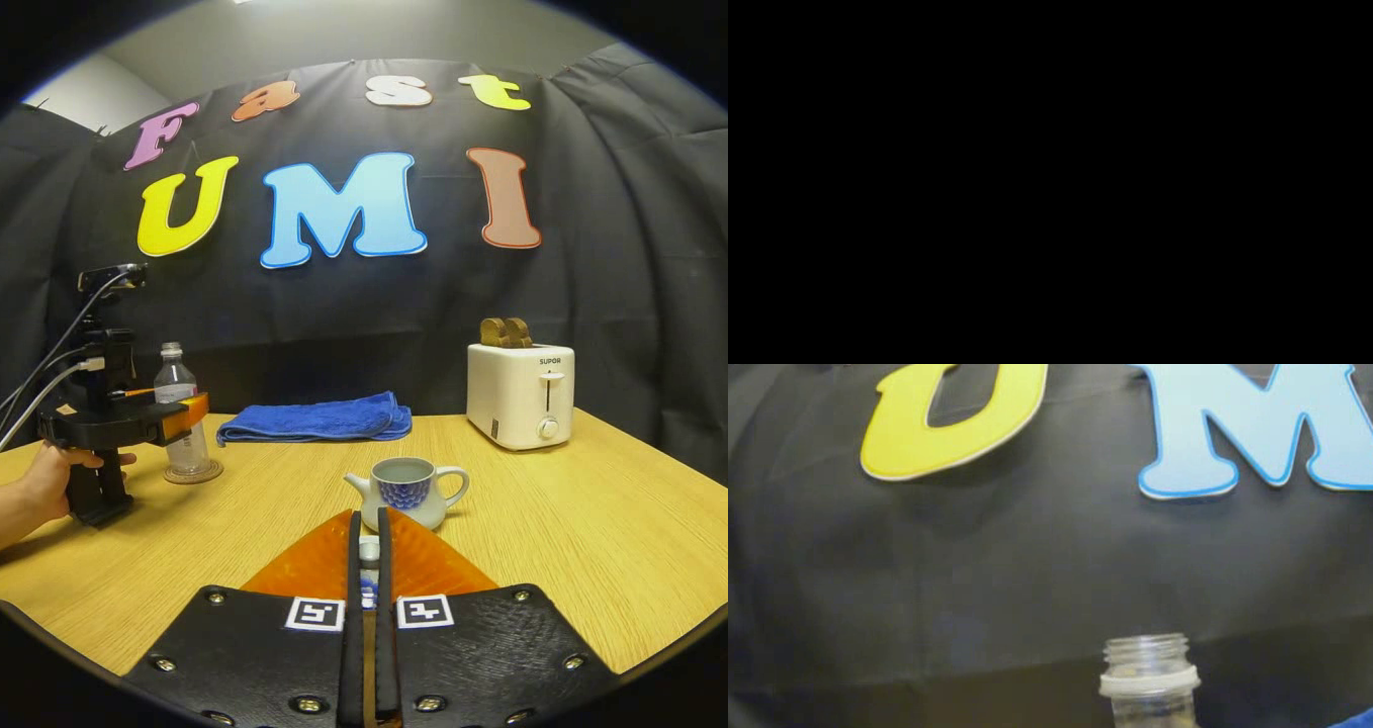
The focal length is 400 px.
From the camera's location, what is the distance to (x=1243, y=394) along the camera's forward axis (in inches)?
17.10

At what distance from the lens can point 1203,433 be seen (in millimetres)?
430

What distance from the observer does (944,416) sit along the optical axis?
1.690 ft

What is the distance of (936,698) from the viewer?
1.418ft

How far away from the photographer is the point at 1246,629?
0.361 m

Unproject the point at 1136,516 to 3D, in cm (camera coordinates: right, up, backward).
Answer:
(9.0, 3.6, -41.9)

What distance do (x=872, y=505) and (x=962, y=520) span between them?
14.6cm

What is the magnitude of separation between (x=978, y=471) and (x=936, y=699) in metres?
0.306

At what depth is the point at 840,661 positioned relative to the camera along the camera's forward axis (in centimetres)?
46.2

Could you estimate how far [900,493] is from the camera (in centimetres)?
49.2

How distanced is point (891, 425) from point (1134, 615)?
17.74 inches

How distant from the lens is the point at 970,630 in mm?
428

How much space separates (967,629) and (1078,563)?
0.147 metres

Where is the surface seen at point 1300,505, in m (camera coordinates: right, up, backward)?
(0.274, 0.068, -0.386)

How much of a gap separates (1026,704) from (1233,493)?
35.1cm

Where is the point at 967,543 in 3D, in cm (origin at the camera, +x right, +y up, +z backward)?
(-9.5, 0.7, -45.2)

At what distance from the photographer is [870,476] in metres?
0.515
